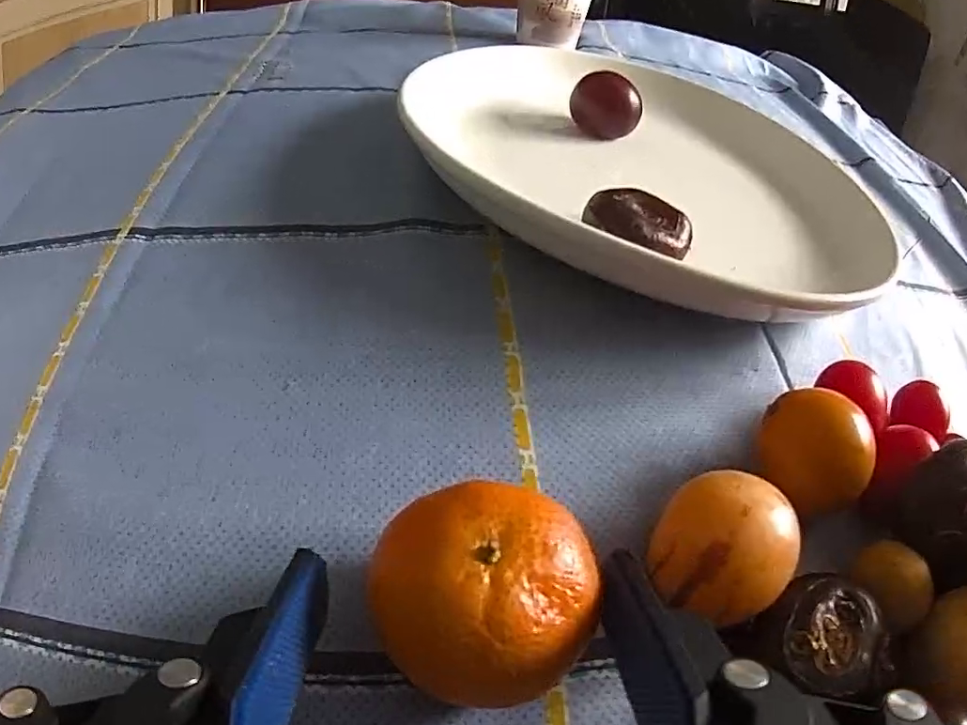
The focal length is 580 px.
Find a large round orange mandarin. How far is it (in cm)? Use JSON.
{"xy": [482, 586], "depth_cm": 9.6}
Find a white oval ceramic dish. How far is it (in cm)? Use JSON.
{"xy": [790, 239], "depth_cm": 25.3}
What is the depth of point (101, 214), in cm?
21.4
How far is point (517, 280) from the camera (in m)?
0.207
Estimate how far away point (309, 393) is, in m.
0.166
